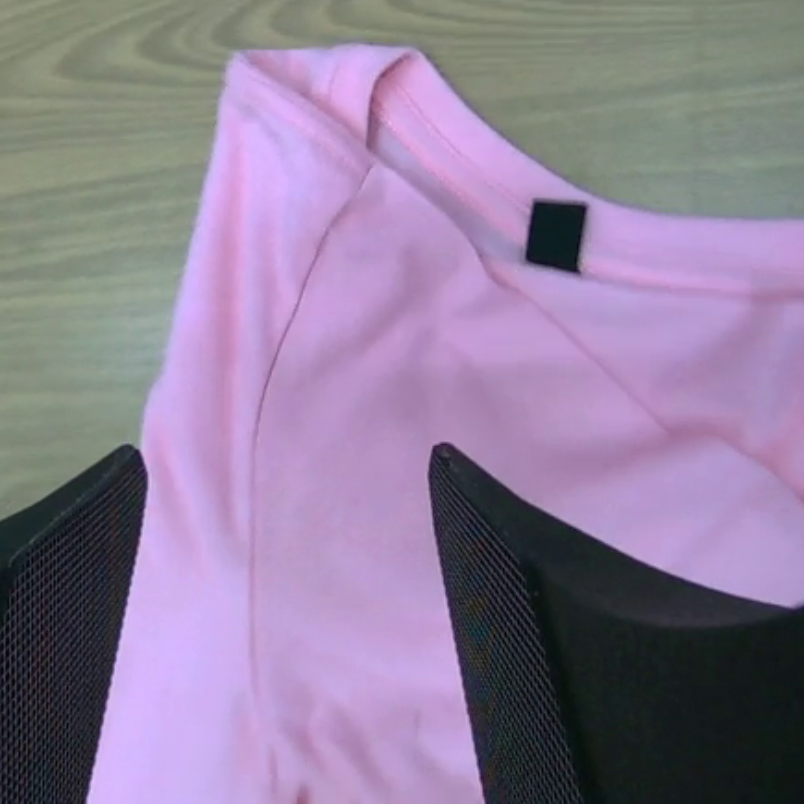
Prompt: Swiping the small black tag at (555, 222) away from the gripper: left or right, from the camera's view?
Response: Right

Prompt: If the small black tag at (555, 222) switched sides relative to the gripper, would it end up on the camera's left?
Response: Yes

